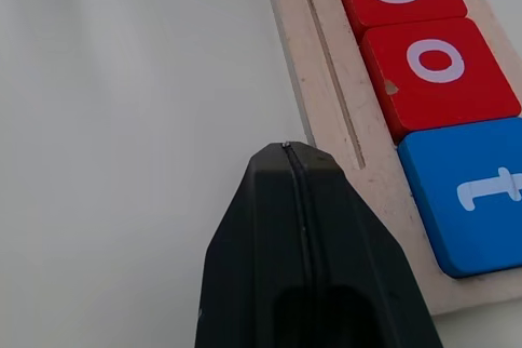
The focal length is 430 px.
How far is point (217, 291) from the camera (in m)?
0.062
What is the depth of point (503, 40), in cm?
12.6
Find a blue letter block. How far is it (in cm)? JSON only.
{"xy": [497, 206], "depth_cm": 9.2}
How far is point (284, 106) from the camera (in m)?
0.134
